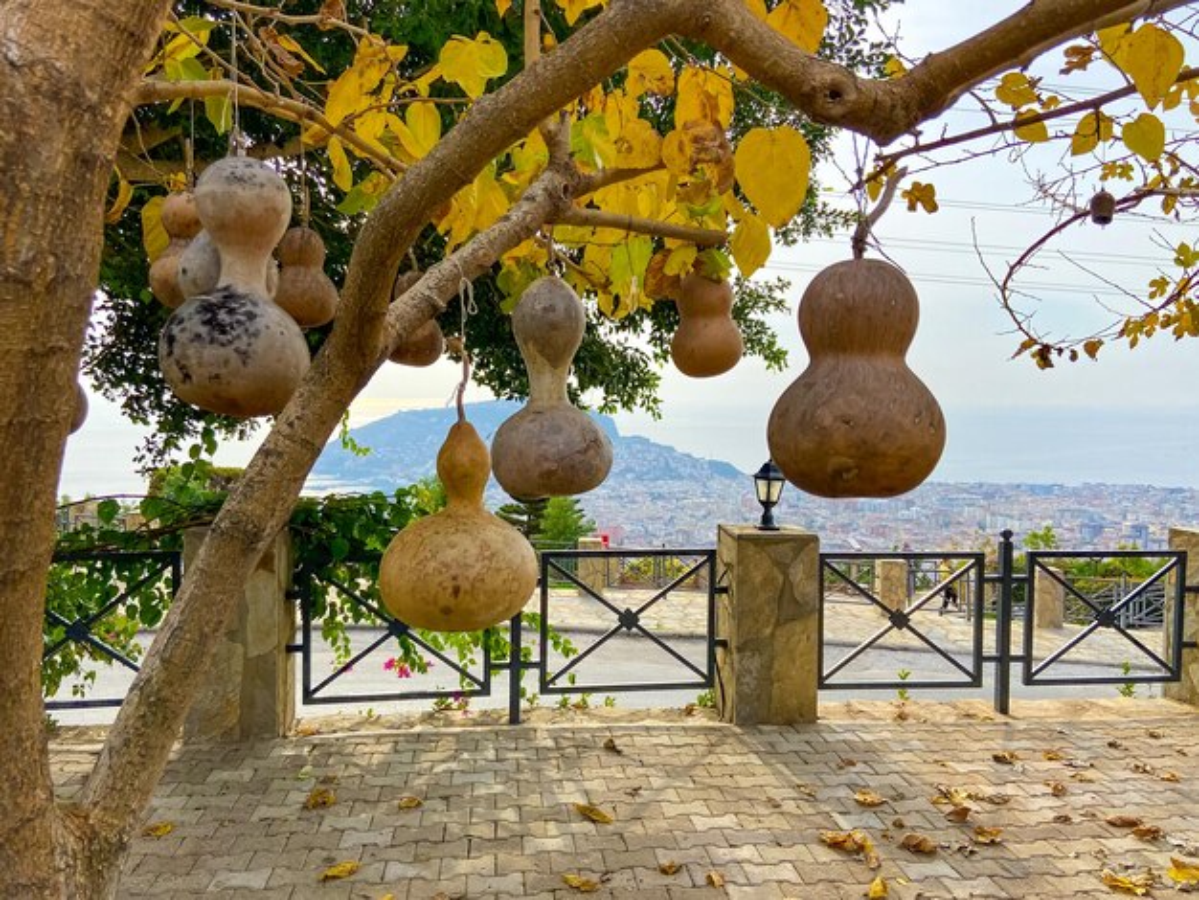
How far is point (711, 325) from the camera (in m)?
2.271
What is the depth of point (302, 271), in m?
2.053
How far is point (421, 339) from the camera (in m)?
2.371
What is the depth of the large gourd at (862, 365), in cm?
132.4
